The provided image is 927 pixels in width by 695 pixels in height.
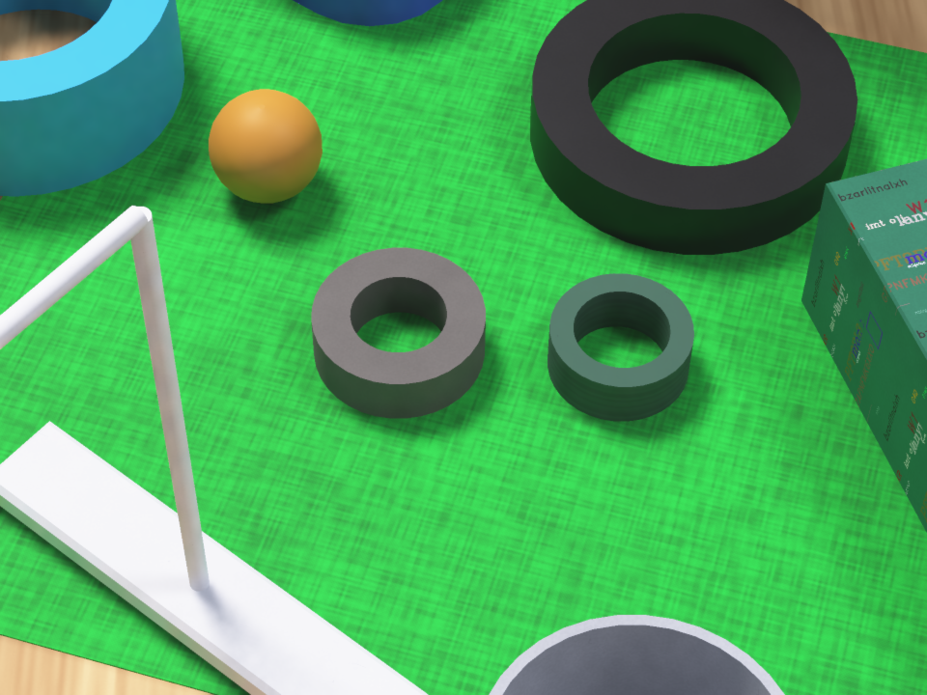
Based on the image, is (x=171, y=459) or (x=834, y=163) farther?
(x=834, y=163)

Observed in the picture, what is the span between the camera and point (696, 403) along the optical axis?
2.379ft

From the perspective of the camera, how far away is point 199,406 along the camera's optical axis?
28.44 inches

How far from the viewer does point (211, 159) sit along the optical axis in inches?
29.92

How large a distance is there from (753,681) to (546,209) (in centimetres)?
26.1

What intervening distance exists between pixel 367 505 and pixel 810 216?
0.20 meters

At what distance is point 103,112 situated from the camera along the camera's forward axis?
762 mm

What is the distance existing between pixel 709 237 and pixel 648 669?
22.2cm

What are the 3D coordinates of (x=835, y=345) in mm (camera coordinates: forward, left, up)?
(730, -124, 1)

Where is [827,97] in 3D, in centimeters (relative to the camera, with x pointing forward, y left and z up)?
(77.8, -12.9, 8.9)

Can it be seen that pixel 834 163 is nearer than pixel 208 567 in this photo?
No

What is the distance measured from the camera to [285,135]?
0.75m

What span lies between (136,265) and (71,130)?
229 millimetres

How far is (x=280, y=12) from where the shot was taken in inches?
32.93

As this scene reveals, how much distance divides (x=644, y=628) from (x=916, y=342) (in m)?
0.15

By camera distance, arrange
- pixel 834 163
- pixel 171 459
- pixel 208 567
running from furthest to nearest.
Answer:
pixel 834 163 → pixel 208 567 → pixel 171 459

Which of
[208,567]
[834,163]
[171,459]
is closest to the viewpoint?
[171,459]

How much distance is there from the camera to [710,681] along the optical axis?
570mm

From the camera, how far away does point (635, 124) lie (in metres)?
0.80

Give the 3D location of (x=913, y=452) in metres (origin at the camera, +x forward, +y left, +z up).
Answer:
(0.688, -0.142, -0.033)

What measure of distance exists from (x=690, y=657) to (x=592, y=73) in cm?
28.9

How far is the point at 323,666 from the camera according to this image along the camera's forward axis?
65.0 centimetres
